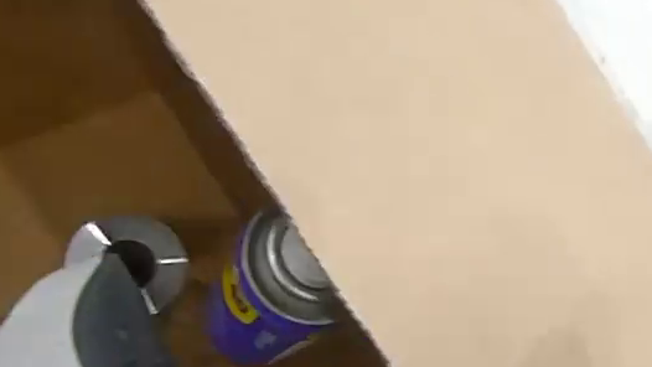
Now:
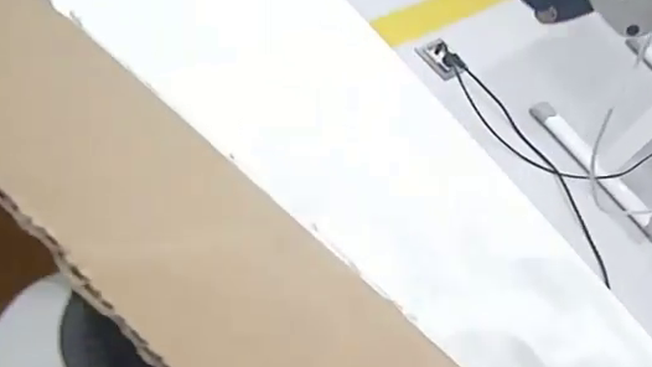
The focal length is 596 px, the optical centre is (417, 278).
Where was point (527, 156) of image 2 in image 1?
hidden
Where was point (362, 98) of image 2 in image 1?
out of view
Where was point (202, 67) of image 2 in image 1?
out of view
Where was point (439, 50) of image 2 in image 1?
out of view
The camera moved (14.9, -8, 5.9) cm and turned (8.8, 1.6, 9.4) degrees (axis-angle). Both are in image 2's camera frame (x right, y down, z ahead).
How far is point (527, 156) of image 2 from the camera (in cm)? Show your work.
Match in image 1: hidden, so can't triangulate
Depth ≈ 151.4 cm
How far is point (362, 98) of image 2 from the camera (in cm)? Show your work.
Match in image 1: out of view, so can't triangulate
Depth ≈ 48.5 cm
